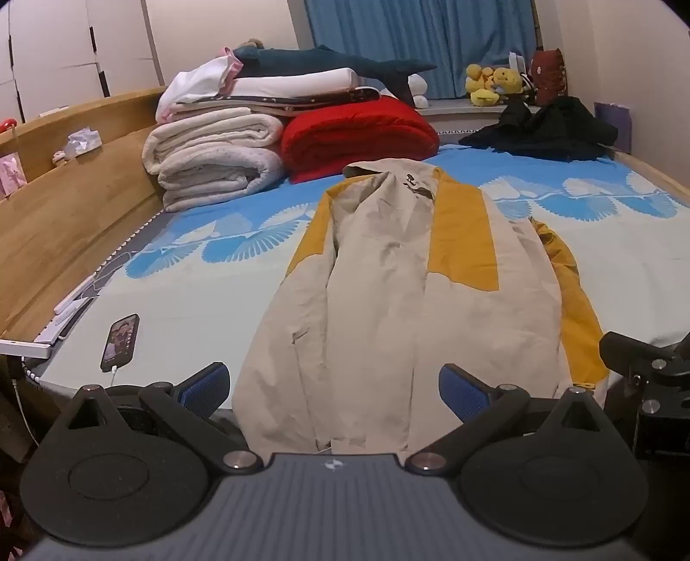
estimated depth of the surface at 529,52 (centimeters): 151.3
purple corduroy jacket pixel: can't see any purple corduroy jacket
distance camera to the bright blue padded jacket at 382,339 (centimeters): not found
camera range to the jacket at 388,302 (centimeters): 40.6
